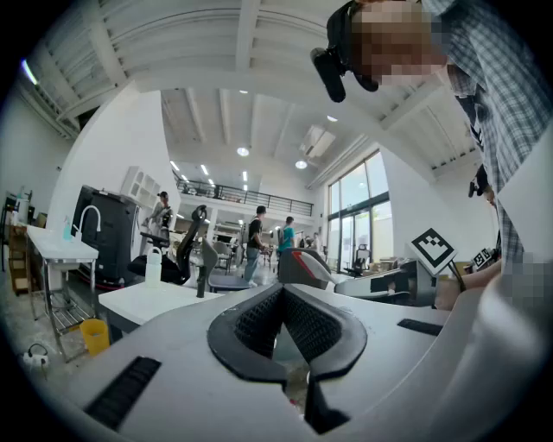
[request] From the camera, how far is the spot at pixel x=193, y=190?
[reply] about 18.3 feet
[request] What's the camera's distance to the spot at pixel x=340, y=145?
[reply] about 14.8 feet
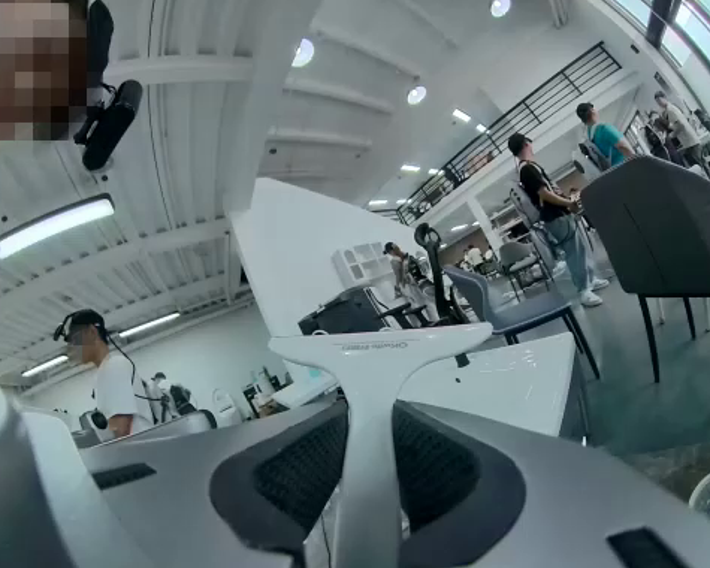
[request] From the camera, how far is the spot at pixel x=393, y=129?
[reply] about 17.8 feet
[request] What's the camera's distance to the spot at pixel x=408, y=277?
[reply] about 10.3 feet
